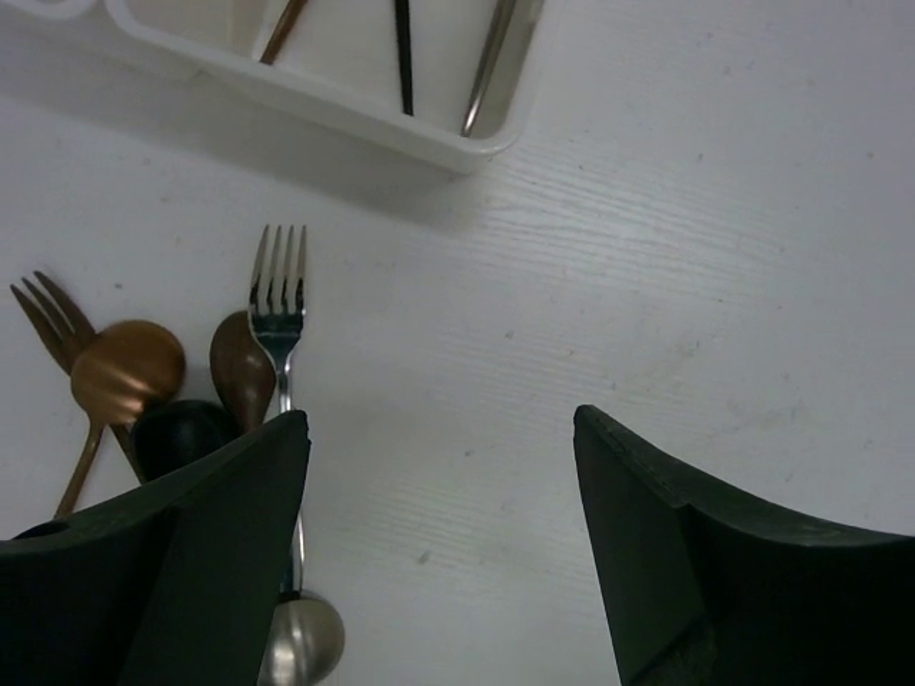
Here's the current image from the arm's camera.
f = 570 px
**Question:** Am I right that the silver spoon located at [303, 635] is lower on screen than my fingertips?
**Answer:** Yes.

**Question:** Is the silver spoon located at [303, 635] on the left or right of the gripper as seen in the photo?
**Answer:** Left.

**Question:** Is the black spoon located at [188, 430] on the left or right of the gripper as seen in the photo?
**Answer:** Left.

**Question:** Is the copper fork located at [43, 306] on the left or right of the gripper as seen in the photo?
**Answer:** Left.

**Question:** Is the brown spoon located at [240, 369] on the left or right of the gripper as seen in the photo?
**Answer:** Left.

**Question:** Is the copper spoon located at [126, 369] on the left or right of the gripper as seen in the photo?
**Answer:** Left.

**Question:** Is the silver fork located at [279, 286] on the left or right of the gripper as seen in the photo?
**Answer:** Left.

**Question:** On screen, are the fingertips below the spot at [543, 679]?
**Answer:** No.

